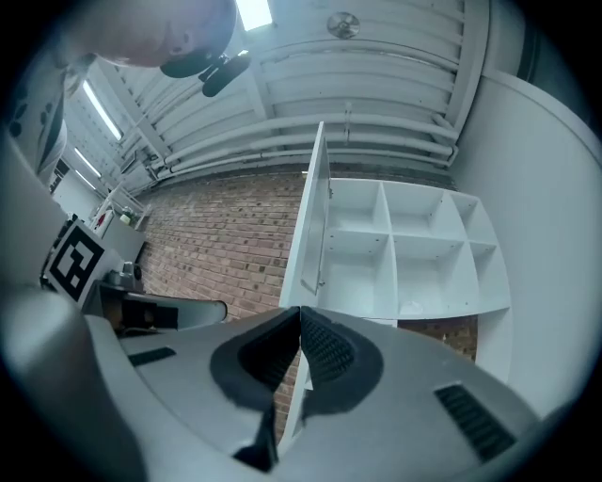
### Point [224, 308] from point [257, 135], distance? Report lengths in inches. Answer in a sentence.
The distance from point [224, 308] to point [257, 135] is 65 inches.

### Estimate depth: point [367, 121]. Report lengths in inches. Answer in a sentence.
The photo places point [367, 121] at a depth of 33 inches.

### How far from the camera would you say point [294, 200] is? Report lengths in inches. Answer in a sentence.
Measured from the camera, point [294, 200] is 43 inches away.

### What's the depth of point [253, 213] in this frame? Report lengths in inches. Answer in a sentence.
Point [253, 213] sits 43 inches from the camera.

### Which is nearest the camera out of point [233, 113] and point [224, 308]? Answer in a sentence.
Depth-wise, of point [233, 113] and point [224, 308], the nearer is point [224, 308].

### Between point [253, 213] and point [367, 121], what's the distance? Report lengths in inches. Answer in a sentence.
A string stretched from point [253, 213] to point [367, 121] would measure 45 inches.

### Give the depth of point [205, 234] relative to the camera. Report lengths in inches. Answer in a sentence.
The depth of point [205, 234] is 43 inches.

